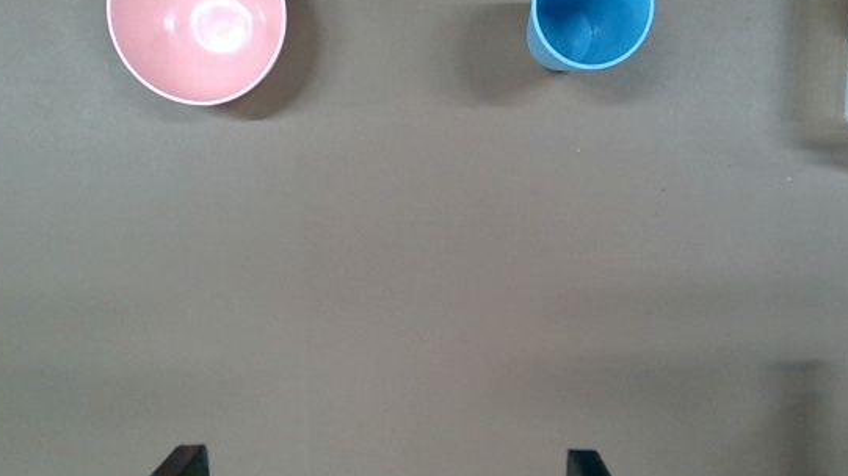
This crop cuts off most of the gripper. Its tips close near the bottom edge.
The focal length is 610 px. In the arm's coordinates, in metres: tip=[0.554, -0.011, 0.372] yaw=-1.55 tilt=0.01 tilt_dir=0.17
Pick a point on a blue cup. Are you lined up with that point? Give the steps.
Blue cup: at (594, 0)
Spot straight below the gripper: (417, 263)
Gap right in the picture ≈ 0.141 m
Gap up in the picture ≈ 0.212 m
Picture right, in the arm's axes = (cos(yaw), sin(yaw)) = (cos(-1.55), sin(-1.55)) = (0.021, -1.000)
Picture up, in the arm's axes = (-sin(yaw), cos(yaw)) = (1.000, 0.021)
Move = gap right × picture right + gap up × picture up = 0.141 × (0.021, -1.000) + 0.212 × (1.000, 0.021) = (0.215, -0.137) m
New position = tip + move = (0.554, -0.011) + (0.215, -0.137) = (0.769, -0.148) m
Length of the move = √(0.215² + (-0.137)²) = 0.255 m
Lined up (within 0.02 m)? 0.255 ≥ 0.02, so no
